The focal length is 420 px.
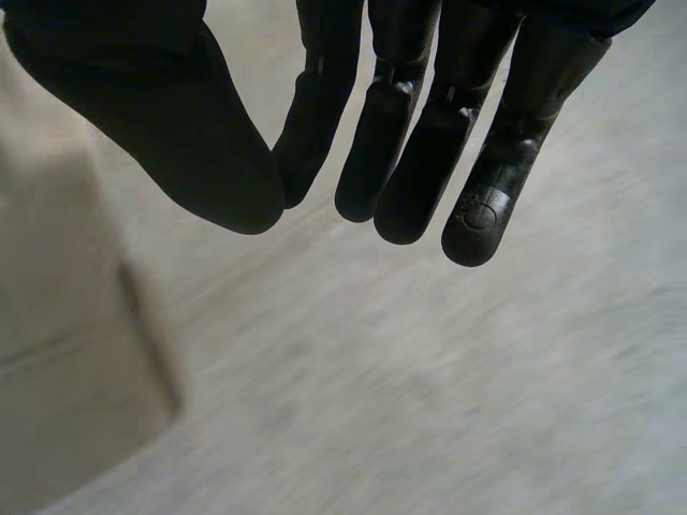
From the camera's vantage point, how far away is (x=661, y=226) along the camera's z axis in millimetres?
713

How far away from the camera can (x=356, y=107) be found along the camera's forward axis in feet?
2.411

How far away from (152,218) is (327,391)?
1.170 feet

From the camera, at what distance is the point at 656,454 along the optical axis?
59.3cm

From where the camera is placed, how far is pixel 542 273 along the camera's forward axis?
2.186 ft

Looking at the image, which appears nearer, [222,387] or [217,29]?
[222,387]

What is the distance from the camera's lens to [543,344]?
2.061 ft

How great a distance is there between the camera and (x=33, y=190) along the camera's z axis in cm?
61.4

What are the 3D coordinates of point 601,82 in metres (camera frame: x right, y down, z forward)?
(0.503, -0.331, 0.805)

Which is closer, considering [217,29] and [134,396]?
[134,396]

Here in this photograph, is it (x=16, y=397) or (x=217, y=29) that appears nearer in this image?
(x=16, y=397)

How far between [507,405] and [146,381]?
0.493 meters

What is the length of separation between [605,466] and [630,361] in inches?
6.26

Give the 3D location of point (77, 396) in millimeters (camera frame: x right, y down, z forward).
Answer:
(-333, 181, 533)

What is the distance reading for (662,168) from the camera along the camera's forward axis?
752 mm

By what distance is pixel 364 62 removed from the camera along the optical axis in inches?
30.26

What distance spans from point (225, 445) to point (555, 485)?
443mm

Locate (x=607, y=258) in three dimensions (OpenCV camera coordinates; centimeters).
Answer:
(43.7, 0.7, 68.6)

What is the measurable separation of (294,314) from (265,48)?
1.593 ft

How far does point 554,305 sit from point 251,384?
46.7 cm

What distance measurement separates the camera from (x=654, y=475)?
583mm
